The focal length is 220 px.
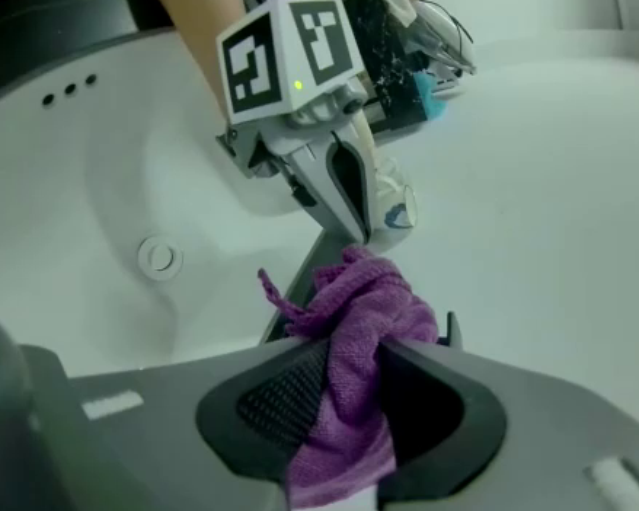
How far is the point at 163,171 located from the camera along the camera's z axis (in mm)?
269

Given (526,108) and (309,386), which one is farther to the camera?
(526,108)

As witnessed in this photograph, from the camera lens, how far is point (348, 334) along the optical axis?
103mm

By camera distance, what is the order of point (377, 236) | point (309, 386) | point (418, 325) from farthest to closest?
point (377, 236) > point (418, 325) > point (309, 386)

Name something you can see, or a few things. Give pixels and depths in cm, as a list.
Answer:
- cloth [360, 304]: 10.8 cm

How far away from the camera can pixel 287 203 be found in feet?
1.146

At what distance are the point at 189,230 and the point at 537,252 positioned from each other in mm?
485

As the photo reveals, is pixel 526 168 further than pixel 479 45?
No

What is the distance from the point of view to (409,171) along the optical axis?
515 millimetres

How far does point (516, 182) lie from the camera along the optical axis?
30.1 cm

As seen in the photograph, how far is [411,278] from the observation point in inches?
12.15

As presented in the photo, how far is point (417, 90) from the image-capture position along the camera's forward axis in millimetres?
582

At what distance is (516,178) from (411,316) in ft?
1.389

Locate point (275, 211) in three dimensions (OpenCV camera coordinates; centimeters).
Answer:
(-7.1, -6.9, 34.8)

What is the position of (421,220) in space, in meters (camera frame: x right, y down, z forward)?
(0.189, -0.063, 0.376)

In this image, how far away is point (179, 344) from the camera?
0.827ft

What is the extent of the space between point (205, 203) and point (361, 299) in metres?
0.291

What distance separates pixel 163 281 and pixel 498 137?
2.554 ft
